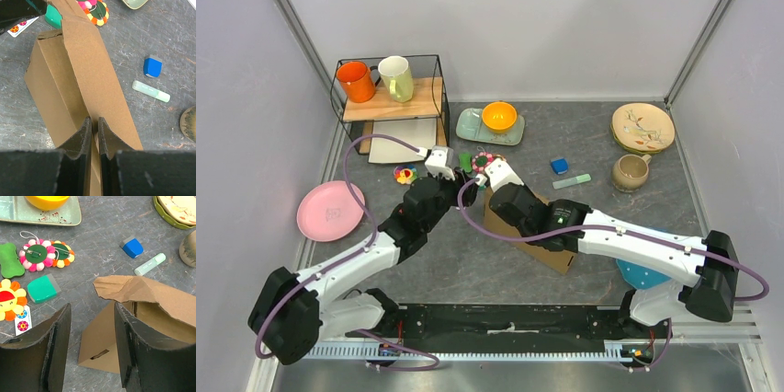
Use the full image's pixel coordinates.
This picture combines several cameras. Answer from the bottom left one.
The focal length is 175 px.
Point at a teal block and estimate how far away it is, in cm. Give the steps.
Position in the image: (42, 289)
Edges: (29, 295), (56, 282)
Apparent size = sqrt((56 - 29)^2 + (295 - 282)^2) = 30 px
Real size ≈ 5.2 cm
Depth = focal length * real size / apparent size = 175 * 5.2 / 30 = 30.3 cm
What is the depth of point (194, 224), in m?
0.574
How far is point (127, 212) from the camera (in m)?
0.527
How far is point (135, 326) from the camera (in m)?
0.095
